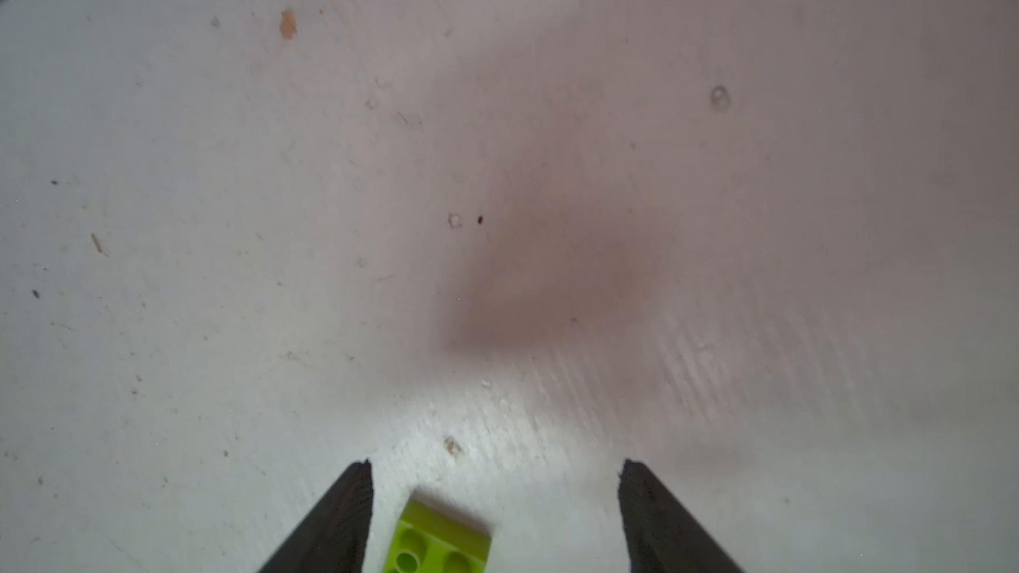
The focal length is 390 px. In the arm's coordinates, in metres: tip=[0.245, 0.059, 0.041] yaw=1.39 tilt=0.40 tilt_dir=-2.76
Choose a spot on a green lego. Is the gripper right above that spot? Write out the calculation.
Green lego: pixel (438, 555)
Spot straight below the gripper: (509, 417)
Offset right in the picture ≈ -0.021 m
Offset up in the picture ≈ -0.041 m
Picture right, in the arm's axes = (cos(yaw), sin(yaw)) = (cos(1.39), sin(1.39)) = (0.180, 0.984)
Picture up, in the arm's axes = (-sin(yaw), cos(yaw)) = (-0.984, 0.180)
Move = offset right × picture right + offset up × picture up = -0.021 × (0.180, 0.984) + (-0.041) × (-0.984, 0.180) = (0.037, -0.028) m
New position = tip + move = (0.245, 0.059) + (0.037, -0.028) = (0.282, 0.031) m
Distance to move = √(0.037² + (-0.028)²) = 0.046 m
Lined up (within 0.02 m)? 0.046 ≥ 0.02, so no
